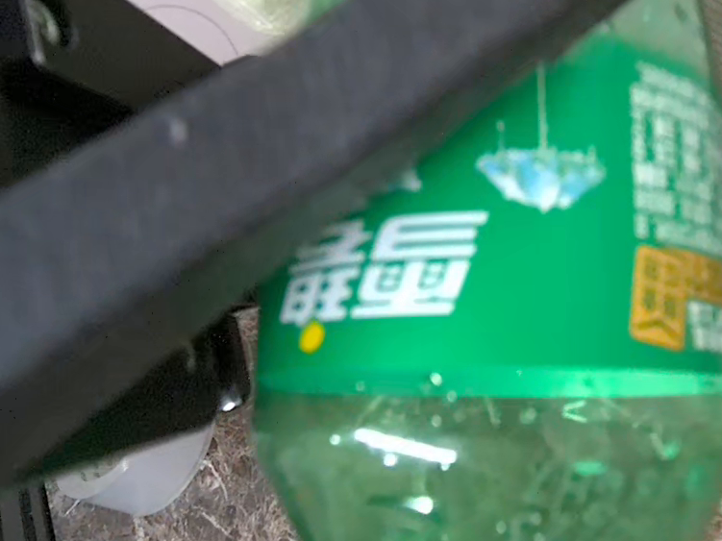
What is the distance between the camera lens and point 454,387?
61 millimetres

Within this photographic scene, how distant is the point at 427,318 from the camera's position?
6.2 centimetres

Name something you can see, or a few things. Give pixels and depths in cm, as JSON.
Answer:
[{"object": "green bottle", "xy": [500, 316], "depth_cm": 6.0}]

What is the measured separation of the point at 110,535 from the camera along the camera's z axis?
19.38 inches

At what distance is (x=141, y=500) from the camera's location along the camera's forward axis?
465 millimetres
